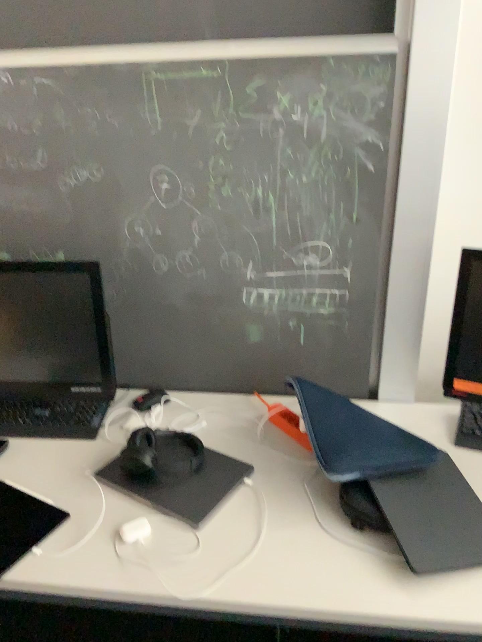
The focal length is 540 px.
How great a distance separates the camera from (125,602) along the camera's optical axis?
39.7 inches

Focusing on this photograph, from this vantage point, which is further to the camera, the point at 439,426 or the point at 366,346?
the point at 366,346

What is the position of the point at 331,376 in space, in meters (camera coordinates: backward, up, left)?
(-1.56, -0.18, -0.27)

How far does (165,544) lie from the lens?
3.48 ft

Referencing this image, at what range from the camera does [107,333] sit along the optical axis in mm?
1596

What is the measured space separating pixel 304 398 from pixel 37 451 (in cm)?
67

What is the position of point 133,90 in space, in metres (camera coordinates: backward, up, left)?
(-1.32, 0.55, 0.26)

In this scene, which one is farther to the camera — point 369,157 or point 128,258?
point 128,258

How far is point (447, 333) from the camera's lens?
167 cm

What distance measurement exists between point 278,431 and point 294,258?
458 mm

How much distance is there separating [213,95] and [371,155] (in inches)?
16.1

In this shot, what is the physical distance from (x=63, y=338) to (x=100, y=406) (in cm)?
22

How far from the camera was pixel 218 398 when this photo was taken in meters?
1.57

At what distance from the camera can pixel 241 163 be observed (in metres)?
1.35

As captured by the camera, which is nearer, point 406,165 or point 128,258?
point 406,165

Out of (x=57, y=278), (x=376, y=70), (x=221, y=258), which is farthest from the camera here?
(x=221, y=258)

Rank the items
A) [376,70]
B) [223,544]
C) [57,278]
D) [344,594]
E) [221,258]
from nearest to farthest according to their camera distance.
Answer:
[344,594]
[223,544]
[376,70]
[57,278]
[221,258]

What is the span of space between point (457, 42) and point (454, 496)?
1.13 m

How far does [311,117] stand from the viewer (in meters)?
1.29

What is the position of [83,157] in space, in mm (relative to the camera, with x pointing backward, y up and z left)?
(-1401, 407, 410)

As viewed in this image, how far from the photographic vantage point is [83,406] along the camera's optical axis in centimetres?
148

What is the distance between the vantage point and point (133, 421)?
4.74 feet

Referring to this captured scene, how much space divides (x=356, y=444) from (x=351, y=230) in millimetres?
550
